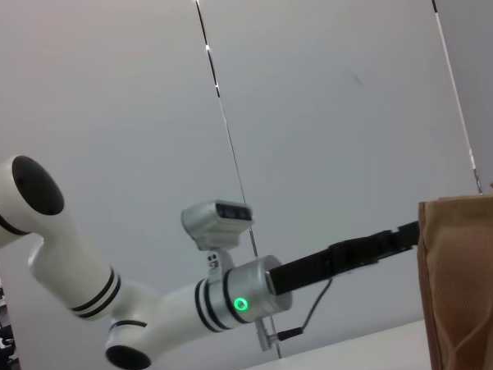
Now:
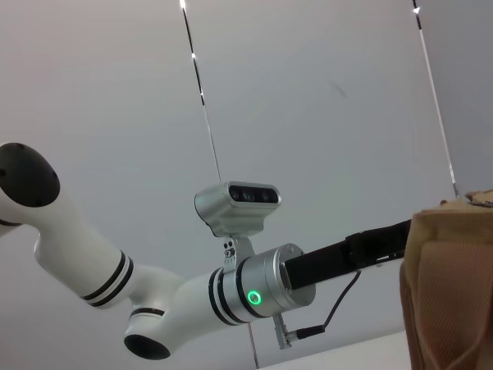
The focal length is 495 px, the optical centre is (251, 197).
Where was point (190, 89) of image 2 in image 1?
[205, 83]
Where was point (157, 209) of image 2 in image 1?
[175, 203]
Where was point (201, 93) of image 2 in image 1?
[216, 85]
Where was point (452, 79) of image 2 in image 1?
[470, 63]
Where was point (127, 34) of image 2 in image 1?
[141, 30]
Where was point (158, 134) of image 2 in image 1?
[175, 129]
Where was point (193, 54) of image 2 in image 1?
[207, 46]
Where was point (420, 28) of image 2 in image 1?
[436, 11]
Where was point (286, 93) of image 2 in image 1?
[301, 84]
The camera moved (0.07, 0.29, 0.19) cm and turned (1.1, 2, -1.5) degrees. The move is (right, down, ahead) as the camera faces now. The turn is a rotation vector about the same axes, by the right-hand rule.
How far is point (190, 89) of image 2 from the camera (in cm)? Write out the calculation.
Same point in image 1: (205, 83)
Lens distortion: small
Corrected for the turn = (205, 83) rotated by (-1.1, -2, 1.5) degrees = (191, 91)
Disparity in y = 91 - 89 = 2 px, too small to triangulate
Depth ~ 82.2 cm
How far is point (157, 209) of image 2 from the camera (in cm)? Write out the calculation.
Same point in image 1: (175, 203)
Lens distortion: small
Corrected for the turn = (175, 203) rotated by (-1.1, -2, 1.5) degrees = (157, 210)
Disparity in y = 210 - 209 = 1 px, too small to triangulate
Depth ~ 80.6 cm
